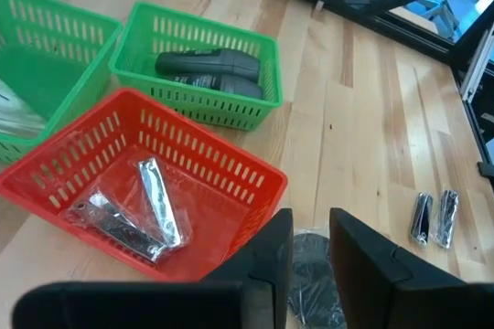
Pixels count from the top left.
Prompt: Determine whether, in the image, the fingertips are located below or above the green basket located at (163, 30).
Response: In the image, the fingertips are below the green basket located at (163, 30).

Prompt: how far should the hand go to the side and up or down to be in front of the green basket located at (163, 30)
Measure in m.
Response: Jog 0.148 m to the left and 0.086 m up.

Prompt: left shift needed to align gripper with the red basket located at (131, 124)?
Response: Yes

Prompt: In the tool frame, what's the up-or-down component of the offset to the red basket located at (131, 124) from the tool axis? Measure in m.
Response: Jog 0.004 m up.

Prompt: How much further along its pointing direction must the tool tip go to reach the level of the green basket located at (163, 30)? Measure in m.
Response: About 0.256 m along the axis.

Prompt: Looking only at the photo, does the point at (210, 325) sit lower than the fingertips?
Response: Yes.

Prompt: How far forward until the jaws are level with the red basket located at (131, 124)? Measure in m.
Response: I'd say 0.151 m.

